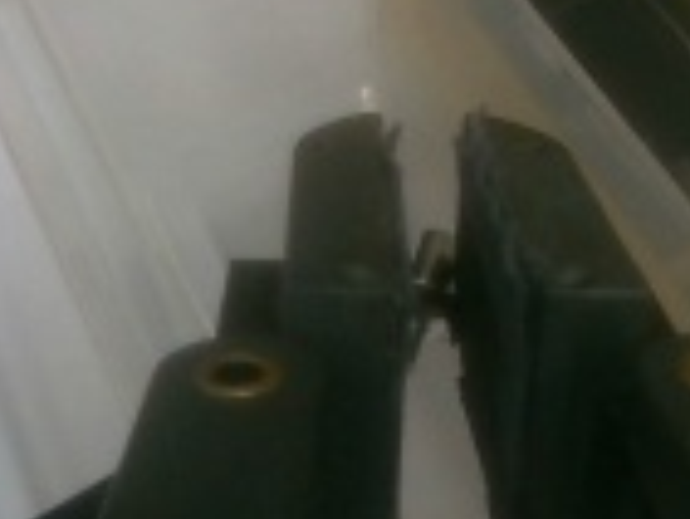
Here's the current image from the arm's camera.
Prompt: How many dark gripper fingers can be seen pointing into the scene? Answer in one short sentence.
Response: There are two dark gripper fingers.

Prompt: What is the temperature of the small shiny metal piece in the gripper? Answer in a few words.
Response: Can't tell from the photo.

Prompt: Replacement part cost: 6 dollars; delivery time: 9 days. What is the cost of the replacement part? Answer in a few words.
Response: 6 dollars

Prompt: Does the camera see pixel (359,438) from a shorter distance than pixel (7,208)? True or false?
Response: true

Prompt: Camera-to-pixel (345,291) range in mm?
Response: 79

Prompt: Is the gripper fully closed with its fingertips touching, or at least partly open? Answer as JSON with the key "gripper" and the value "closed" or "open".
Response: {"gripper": "open"}

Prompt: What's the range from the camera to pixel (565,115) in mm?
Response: 163

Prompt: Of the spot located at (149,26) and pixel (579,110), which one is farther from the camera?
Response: spot located at (149,26)

